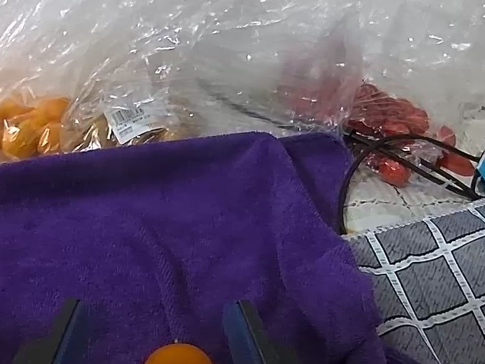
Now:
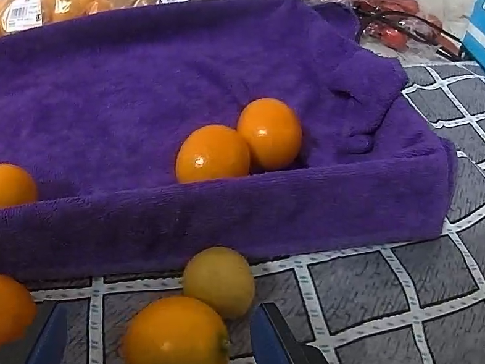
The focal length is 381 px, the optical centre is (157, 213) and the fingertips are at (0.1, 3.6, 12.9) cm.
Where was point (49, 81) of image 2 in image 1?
out of view
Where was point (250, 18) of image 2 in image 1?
[212, 165]
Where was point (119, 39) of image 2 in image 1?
[59, 190]
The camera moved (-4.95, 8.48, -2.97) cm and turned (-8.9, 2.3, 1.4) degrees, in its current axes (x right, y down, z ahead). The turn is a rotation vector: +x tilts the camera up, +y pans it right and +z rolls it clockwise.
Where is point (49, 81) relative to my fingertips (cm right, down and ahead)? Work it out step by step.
In image 1: out of view, so can't triangulate
Depth ~ 27.0 cm
Right of the camera ~ -8.3 cm
Down from the camera ~ -10.0 cm
Offset = (right, down, depth) - fingertips = (-8.3, -10.0, 27.0) - (0.1, 3.6, 12.9) = (-8.4, -13.6, 14.1) cm
Between the fingers? no
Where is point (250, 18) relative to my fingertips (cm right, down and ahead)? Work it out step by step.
In image 1: (212, 165)
Lens distortion: too large to triangulate
Depth ~ 26.7 cm
Right of the camera ~ 7.4 cm
Down from the camera ~ -15.3 cm
Offset = (right, down, depth) - fingertips = (7.4, -15.3, 26.7) - (0.1, 3.6, 12.9) = (7.3, -18.9, 13.8) cm
Between the fingers? no
